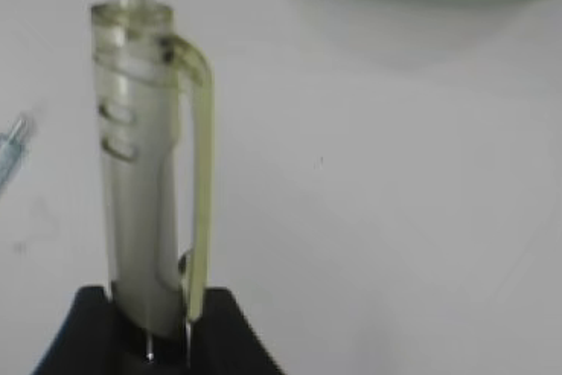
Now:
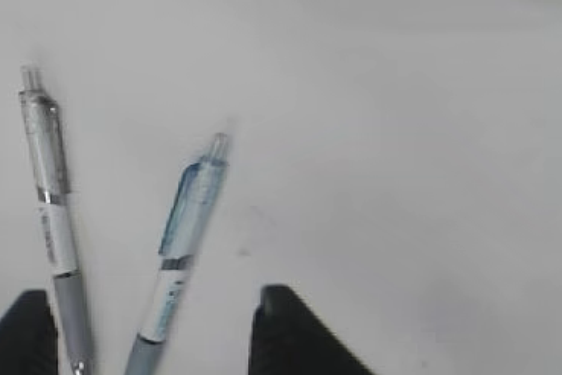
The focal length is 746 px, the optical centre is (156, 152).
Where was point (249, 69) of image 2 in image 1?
[70, 60]
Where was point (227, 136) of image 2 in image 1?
[31, 120]
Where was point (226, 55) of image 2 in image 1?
[51, 42]
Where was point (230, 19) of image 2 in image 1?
[63, 8]
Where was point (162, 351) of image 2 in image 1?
out of view
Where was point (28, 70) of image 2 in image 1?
out of view
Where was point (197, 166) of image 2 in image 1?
out of view
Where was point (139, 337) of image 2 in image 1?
out of view
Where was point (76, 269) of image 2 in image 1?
out of view
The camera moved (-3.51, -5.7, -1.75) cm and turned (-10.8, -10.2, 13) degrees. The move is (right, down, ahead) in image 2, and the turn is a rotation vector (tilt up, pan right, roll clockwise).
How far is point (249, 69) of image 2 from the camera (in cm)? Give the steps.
In image 1: (70, 60)
Lens distortion: small
Corrected for the turn = (70, 60) rotated by (10.8, 10.2, -13) degrees = (166, -78)
Shift in y = -78 - 69 = -147 px
Pixels from centre = -78 - 152 = -230 px
Depth = (focal length * move down - pixels from centre * move ahead) / shift = (746 * (-5.7) - (-230) * (-1.75)) / (-147) = (-4252.2 - 402.5) / (-147) = -4654.7 / (-147) = 31.7 cm
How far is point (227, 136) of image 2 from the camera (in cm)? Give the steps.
In image 1: (31, 120)
Lens distortion: small
Corrected for the turn = (31, 120) rotated by (10.8, 10.2, -13) degrees = (143, -7)
Shift in y = -7 - 136 = -143 px
Pixels from centre = -7 - 152 = -159 px
Depth = (focal length * move down - pixels from centre * move ahead) / shift = (746 * (-5.7) - (-159) * (-1.75)) / (-143) = (-4252.2 - 278.25) / (-143) = -4530.45 / (-143) = 31.7 cm
